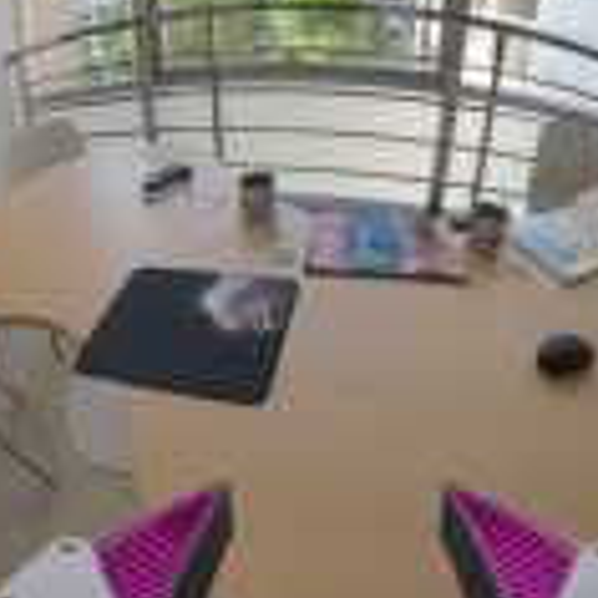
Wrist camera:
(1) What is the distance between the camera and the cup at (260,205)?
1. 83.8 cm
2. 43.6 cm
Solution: 1.
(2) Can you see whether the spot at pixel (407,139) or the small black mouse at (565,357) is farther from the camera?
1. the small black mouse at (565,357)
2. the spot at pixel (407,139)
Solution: 2.
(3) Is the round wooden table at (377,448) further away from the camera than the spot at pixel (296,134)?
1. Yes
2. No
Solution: 2.
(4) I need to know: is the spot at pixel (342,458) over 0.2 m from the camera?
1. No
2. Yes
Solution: 2.
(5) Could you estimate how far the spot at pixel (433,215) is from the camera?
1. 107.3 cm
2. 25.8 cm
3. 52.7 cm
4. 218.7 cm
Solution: 4.
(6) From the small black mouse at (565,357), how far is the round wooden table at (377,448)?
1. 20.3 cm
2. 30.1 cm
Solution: 2.
